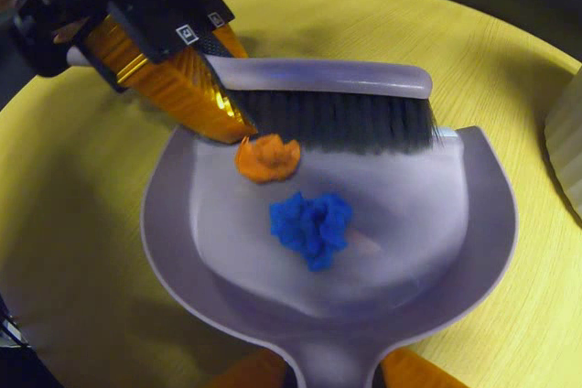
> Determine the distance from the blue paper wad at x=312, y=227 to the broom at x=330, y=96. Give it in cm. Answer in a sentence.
The real-world distance between the blue paper wad at x=312, y=227 and the broom at x=330, y=96 is approximately 8.5 cm.
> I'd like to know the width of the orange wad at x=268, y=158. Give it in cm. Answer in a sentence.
A gripper closing on the orange wad at x=268, y=158 needs an opening of about 4.0 cm.
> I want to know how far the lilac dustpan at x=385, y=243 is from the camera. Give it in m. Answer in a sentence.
Looking through the camera, the lilac dustpan at x=385, y=243 is about 0.159 m away.
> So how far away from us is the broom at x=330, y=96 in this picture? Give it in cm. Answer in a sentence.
Relative to the camera, the broom at x=330, y=96 sits at a depth of 15.6 cm.
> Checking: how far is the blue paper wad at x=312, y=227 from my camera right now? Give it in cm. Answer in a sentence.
The z-distance from the camera to the blue paper wad at x=312, y=227 is 15.7 cm.
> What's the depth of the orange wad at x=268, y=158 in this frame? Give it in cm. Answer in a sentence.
Seen from the camera, the orange wad at x=268, y=158 lies at a depth of 16.3 cm.
